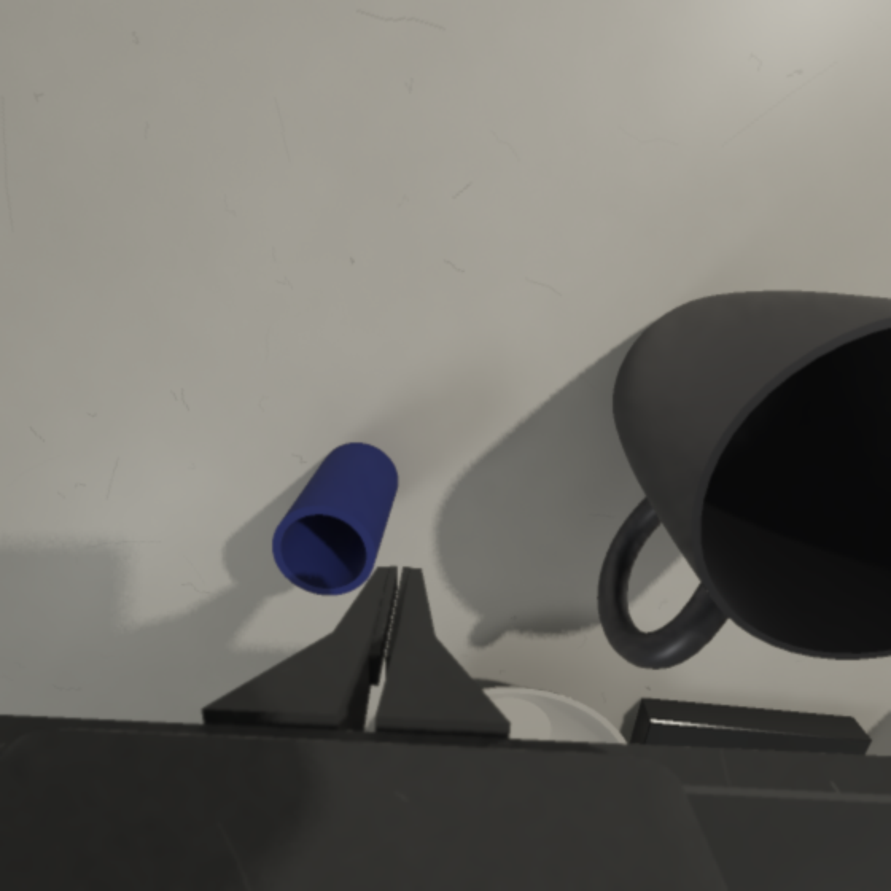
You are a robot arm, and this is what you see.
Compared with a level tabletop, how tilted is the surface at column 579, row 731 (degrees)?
39
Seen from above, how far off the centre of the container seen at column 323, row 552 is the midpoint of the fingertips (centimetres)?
3
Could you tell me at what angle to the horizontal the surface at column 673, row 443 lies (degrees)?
90
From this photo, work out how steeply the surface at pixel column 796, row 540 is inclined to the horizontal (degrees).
88
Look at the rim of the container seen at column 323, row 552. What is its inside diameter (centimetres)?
3
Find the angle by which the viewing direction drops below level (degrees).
69
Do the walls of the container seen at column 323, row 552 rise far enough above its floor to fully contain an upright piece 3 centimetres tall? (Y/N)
Y.
